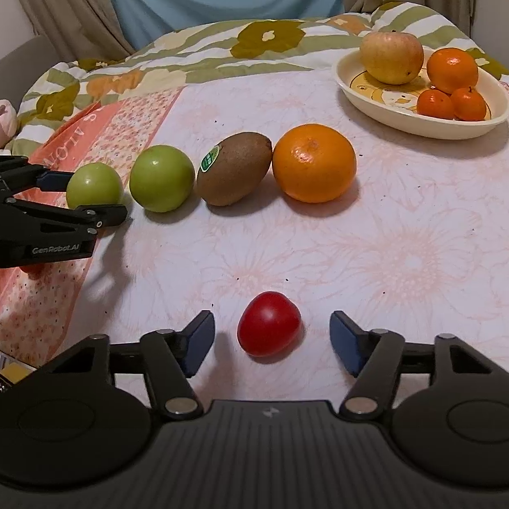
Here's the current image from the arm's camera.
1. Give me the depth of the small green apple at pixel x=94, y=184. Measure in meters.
About 0.218 meters.
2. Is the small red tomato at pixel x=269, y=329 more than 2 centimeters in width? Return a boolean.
True
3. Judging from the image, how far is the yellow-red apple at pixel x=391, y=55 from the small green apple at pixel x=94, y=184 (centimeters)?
Just about 30.9 centimeters.
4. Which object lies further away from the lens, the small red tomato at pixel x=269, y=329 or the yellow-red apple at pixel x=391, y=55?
Looks like the yellow-red apple.
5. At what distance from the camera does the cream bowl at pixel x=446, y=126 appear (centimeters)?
I'd say 20.3 centimeters.
